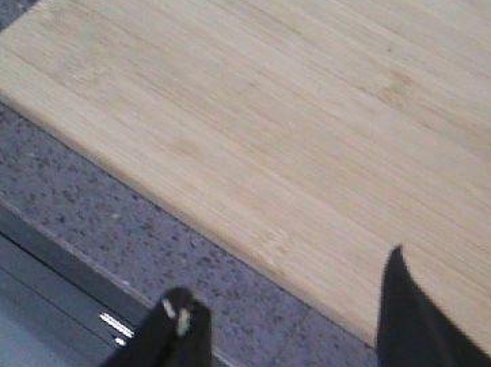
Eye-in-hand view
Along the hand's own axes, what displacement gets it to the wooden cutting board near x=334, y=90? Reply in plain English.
Using the gripper's own axes, the move from the fingertips to the wooden cutting board near x=334, y=90 is 1.0 inches right, 0.9 inches down and 9.5 inches forward.

